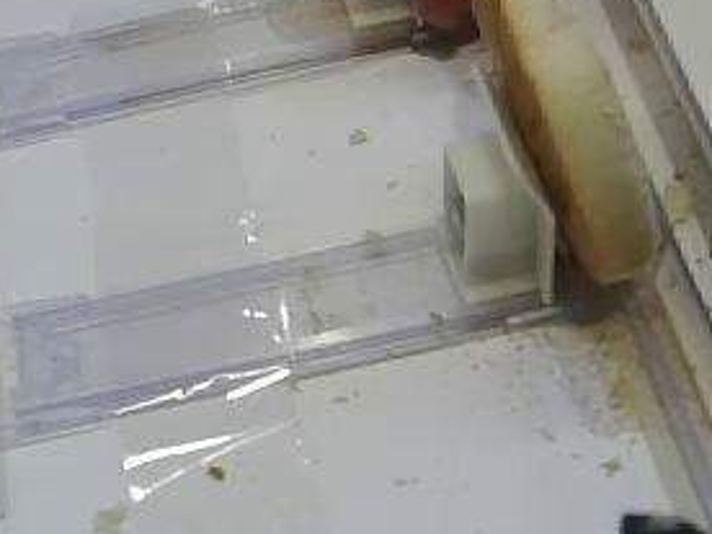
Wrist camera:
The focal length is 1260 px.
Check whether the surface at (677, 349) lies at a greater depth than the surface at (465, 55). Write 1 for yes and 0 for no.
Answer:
0
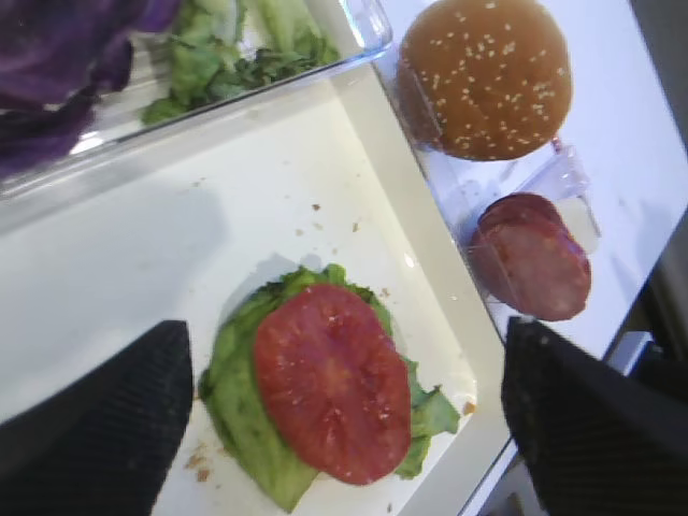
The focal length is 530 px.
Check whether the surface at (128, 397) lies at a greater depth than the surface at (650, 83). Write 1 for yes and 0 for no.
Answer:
0
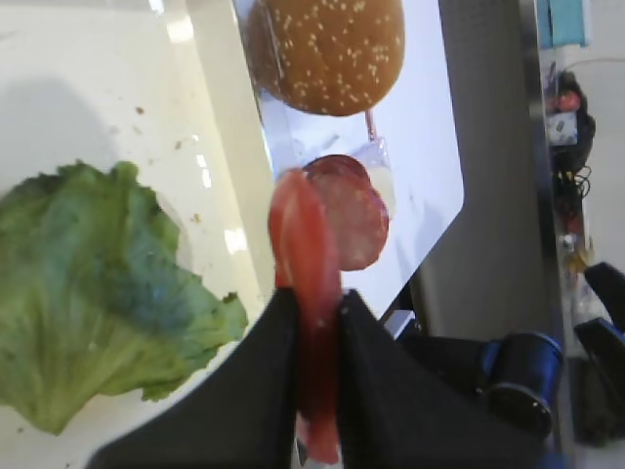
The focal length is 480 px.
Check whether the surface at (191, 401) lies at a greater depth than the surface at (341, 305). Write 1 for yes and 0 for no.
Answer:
0
